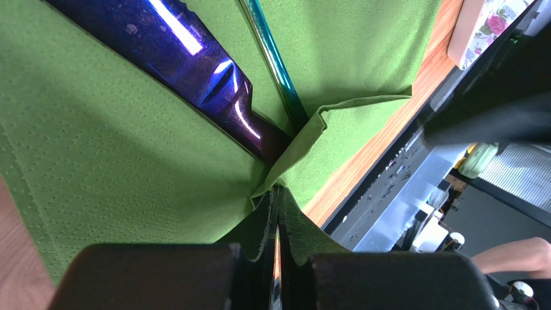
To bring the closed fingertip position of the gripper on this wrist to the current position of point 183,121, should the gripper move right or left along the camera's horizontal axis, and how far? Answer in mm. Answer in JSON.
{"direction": "left", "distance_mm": 30}

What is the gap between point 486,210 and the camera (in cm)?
364.1

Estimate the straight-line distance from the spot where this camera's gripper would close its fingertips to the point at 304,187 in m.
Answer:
0.027

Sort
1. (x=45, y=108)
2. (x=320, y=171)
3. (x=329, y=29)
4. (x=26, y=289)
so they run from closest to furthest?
(x=45, y=108) < (x=26, y=289) < (x=329, y=29) < (x=320, y=171)

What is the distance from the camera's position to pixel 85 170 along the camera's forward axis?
76mm

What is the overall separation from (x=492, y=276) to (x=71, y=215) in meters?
0.998

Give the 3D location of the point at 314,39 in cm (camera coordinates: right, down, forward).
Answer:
(1.4, -4.8, 11.3)

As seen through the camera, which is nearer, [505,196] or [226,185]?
[226,185]

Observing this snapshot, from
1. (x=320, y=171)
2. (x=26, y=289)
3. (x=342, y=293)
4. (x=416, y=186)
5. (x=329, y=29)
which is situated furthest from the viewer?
(x=416, y=186)

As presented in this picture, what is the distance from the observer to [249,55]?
94 mm

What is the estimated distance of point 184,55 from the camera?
3.06 inches

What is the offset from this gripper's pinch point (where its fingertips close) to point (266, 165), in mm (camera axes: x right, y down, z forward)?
(-5, -15, -13)

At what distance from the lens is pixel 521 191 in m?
3.549

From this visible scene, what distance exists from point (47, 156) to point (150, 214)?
4.0 cm

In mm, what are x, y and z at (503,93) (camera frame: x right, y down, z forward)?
(77, -22, 96)

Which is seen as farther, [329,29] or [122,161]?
[329,29]

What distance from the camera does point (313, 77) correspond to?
0.412ft

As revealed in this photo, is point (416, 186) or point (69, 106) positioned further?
point (416, 186)

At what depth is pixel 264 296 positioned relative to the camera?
5.6cm

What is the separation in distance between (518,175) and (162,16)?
4.743 metres

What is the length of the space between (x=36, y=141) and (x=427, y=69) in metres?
0.255

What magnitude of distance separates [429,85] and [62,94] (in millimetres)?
276

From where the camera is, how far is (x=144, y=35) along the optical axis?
2.67 inches

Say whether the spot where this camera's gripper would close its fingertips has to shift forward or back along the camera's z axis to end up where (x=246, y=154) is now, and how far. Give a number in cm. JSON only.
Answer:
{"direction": "back", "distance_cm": 2.8}

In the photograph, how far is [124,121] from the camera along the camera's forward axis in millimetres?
76

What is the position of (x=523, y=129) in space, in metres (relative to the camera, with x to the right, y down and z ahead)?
(0.093, -0.011, 0.105)

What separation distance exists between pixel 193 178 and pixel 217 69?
0.138 feet
